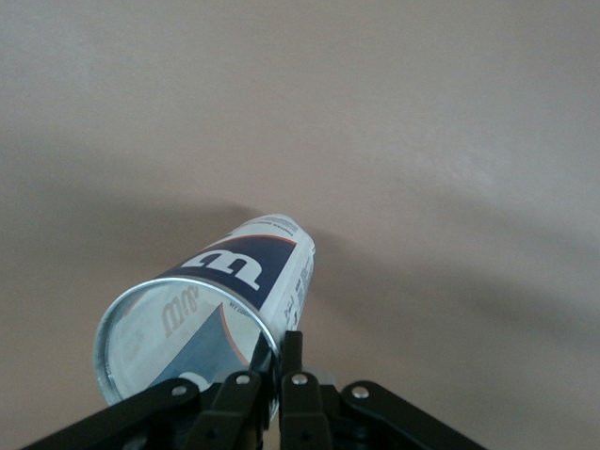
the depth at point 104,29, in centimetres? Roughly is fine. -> 36 cm.
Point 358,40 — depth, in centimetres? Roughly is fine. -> 38 cm.
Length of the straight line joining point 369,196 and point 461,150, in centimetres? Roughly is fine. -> 12 cm.
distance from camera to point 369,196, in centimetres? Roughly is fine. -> 41 cm.
